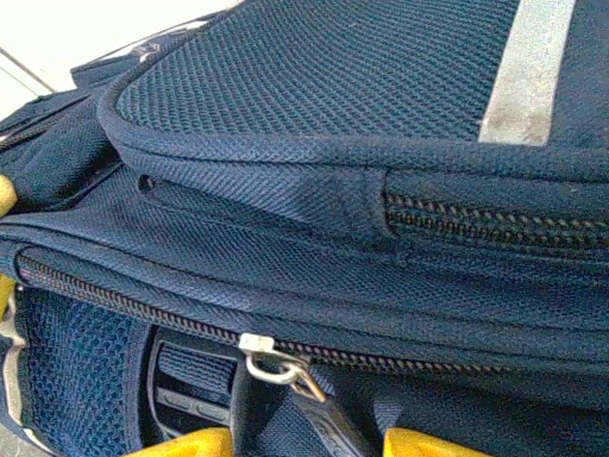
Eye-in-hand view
Operator: quick one: does the zipper seen at (439,219) have to move left or right to line up with the gripper?
Robot: left
Operator: Is it more than 0.03 meters in a straight line from the gripper's fingertips to the bag seen at (359,181)?
Robot: yes
Operator: Should the gripper move down or up in the image to line up with the zipper seen at (439,219)?
Robot: up
